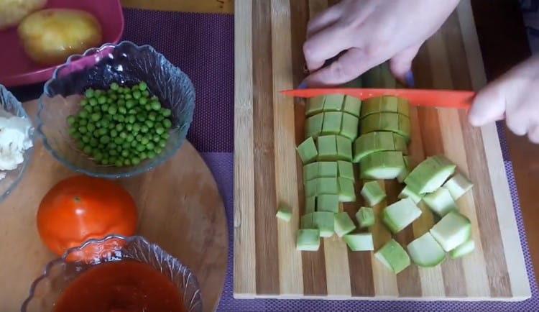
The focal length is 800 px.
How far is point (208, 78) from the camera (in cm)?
80.9
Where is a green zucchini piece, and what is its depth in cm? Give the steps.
Location: (378, 144)
Opposite edges: (353, 148), (405, 140)
Apparent size = sqrt((405 - 353)^2 + (148 - 140)^2) = 53 px
Physical size: about 4.8 cm
Depth = focal length * physical size / apparent size = 800 * 4.8 / 53 = 72.5 cm
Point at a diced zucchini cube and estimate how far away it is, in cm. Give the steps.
Location: (430, 175)
Opposite edges: (409, 187), (450, 162)
Apparent size = sqrt((450 - 409)^2 + (187 - 162)^2) = 48 px
Physical size: about 4.4 cm
Depth = focal length * physical size / apparent size = 800 * 4.4 / 48 = 73.3 cm
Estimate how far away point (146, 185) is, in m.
0.711
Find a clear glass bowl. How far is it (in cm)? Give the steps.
Location: (102, 77)
Opposite edges: (37, 123), (188, 78)
Apparent size = sqrt((188 - 37)^2 + (123 - 78)^2) = 158 px
Physical size: about 14.6 cm
Depth = focal length * physical size / apparent size = 800 * 14.6 / 158 = 73.9 cm
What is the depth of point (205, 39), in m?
0.827
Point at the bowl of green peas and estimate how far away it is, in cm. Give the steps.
Location: (116, 111)
Opposite edges: (37, 128), (193, 93)
Apparent size = sqrt((193 - 37)^2 + (128 - 93)^2) = 160 px
Physical size: about 14.6 cm
Depth = focal length * physical size / apparent size = 800 * 14.6 / 160 = 73.0 cm
